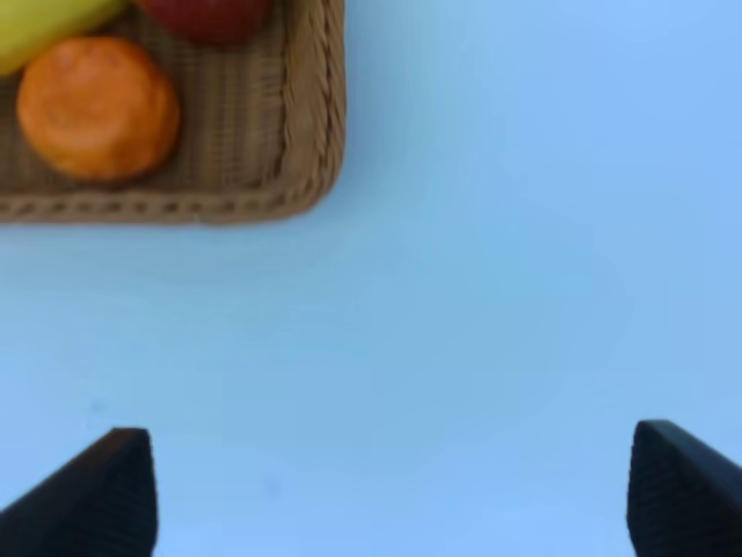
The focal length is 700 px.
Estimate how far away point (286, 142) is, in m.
0.396
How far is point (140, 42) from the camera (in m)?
0.419
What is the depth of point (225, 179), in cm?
40.0
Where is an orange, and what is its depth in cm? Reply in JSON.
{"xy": [99, 107], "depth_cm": 35.0}
